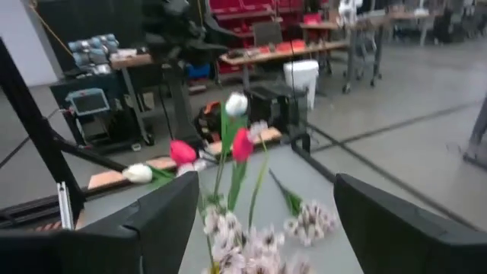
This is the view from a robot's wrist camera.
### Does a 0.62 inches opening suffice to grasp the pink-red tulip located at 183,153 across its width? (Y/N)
N

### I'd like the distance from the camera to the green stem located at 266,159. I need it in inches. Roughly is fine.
Around 34 inches.

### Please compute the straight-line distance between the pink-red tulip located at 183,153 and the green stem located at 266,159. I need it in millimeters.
Close to 511 millimeters.

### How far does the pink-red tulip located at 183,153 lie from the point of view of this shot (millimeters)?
Maybe 381 millimeters.

